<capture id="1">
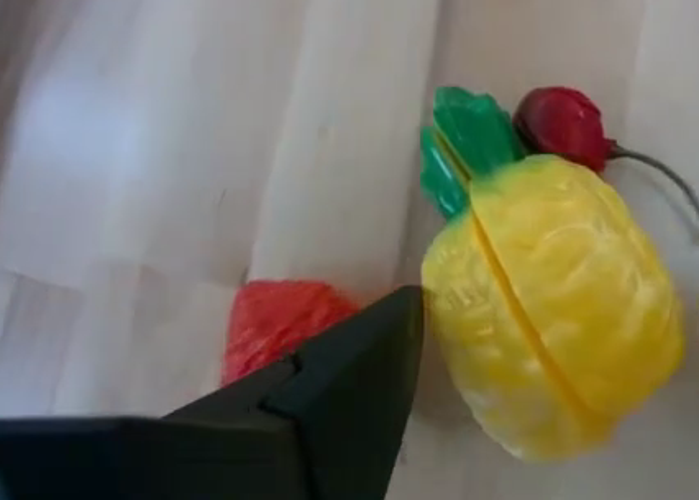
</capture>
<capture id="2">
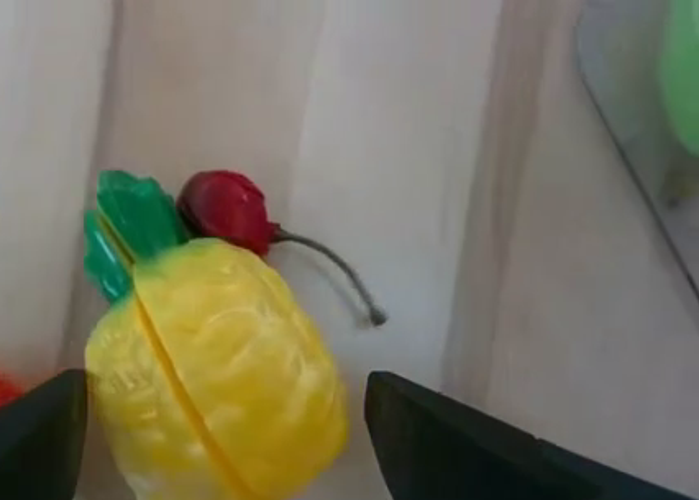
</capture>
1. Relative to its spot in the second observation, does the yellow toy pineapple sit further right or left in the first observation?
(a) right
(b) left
(a) right
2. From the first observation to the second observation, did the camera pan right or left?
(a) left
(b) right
(b) right
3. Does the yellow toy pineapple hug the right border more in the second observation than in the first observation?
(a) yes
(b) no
(b) no
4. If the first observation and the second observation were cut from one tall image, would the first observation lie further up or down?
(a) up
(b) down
(b) down
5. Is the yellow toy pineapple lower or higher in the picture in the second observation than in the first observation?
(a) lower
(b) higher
(a) lower
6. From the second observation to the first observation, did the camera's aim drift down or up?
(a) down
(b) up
(a) down
